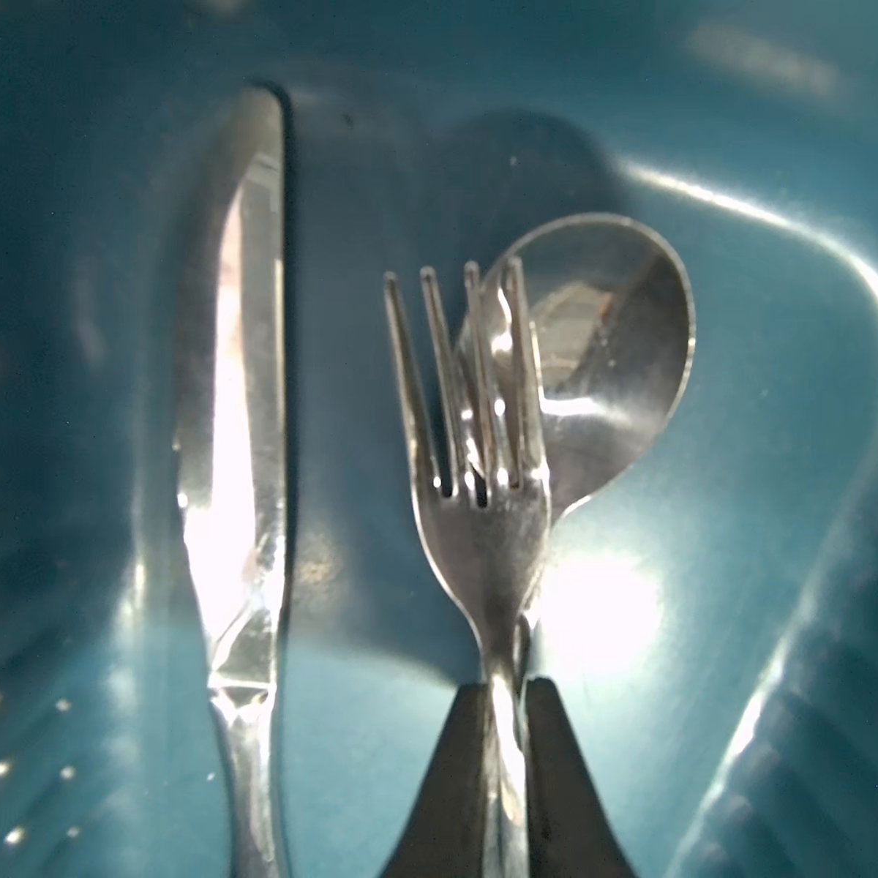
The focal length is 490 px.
### If a robot that mixes up left and right were told to grab the one on the left in this view, which of the fork seen at column 481, row 516 or the silver knife seen at column 232, row 400 would it grab?
The fork.

### If I nudge the fork seen at column 481, row 516 closer to the silver knife seen at column 232, row 400, which way does it travel in the photo, right or left?
Left.

